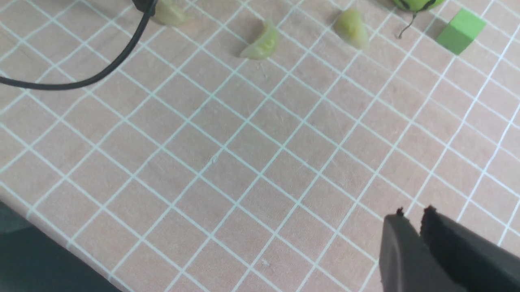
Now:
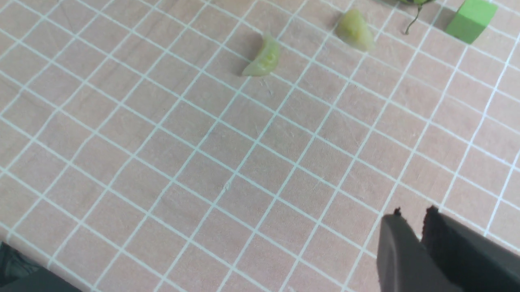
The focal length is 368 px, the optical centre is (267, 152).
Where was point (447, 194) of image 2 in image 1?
[421, 190]
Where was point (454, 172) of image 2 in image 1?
[429, 171]
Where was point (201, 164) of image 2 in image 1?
[190, 135]
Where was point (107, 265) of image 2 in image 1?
[86, 221]
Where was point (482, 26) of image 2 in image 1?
[470, 40]
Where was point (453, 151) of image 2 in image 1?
[431, 151]
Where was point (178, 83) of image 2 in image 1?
[176, 56]
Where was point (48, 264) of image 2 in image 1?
[28, 214]
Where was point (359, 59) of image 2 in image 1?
[353, 56]
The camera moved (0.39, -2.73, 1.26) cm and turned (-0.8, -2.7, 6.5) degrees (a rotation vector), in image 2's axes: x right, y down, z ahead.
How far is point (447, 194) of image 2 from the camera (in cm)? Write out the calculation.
Match in image 1: (421, 190)
Lens distortion: small
Corrected for the turn = (421, 190) rotated by (0.8, 2.7, -6.5) degrees = (445, 167)
Parallax in y = 167 − 194 = -27 px
Pixels from centre = 167 − 152 = 15 px
Depth = (focal length × move down − pixels from centre × move ahead) / parallax = (368 × (-2.73) − 15 × 1.26) / (-27) = (-1004.64 − 18.9) / (-27) = -1023.54 / (-27) = 37.9 cm
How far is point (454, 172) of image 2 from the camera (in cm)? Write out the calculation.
Match in image 1: (429, 171)
Lens distortion: small
Corrected for the turn = (429, 171) rotated by (0.8, 2.7, -6.5) degrees = (451, 146)
Parallax in y = 146 − 172 = -26 px
Pixels from centre = 146 − 152 = -6 px
Depth = (focal length × move down − pixels from centre × move ahead) / parallax = (368 × (-2.73) − (-6) × 1.26) / (-26) = (-1004.64 − (-7.56)) / (-26) = -997.08 / (-26) = 38.3 cm
